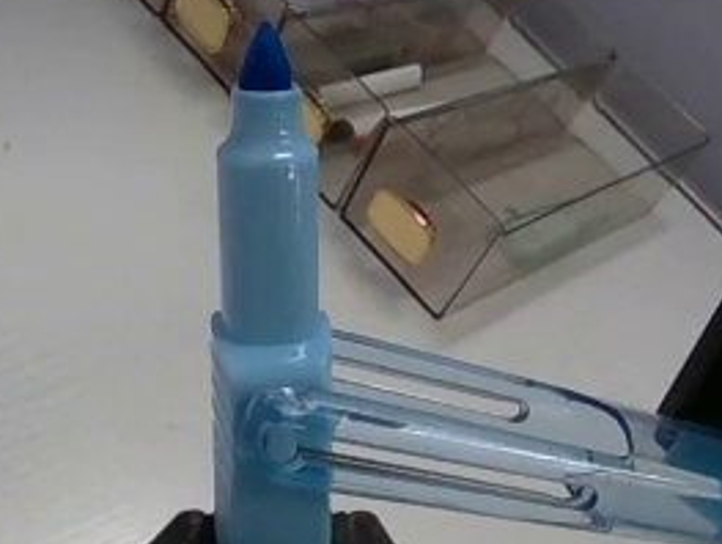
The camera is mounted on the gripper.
Question: Looking at this photo, what's the depth of the point at (190, 168)?
A. 0.536 metres B. 0.969 metres
Answer: A.

Question: Looking at this photo, what's the depth of the point at (91, 487)?
A. 0.388 metres B. 0.818 metres
Answer: A.

Question: Looking at this photo, what's the depth of the point at (168, 61)?
A. 0.990 metres B. 0.589 metres
Answer: B.

